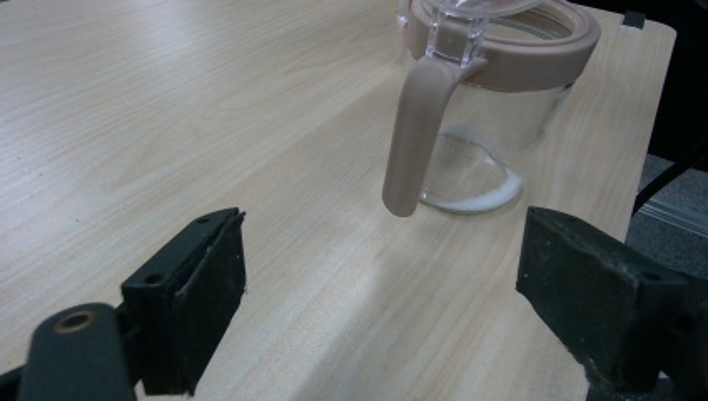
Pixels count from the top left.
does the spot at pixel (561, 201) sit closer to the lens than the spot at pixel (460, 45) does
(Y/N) N
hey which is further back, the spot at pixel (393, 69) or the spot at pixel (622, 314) the spot at pixel (393, 69)
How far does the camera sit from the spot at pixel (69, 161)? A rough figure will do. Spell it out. twenty-two centimetres
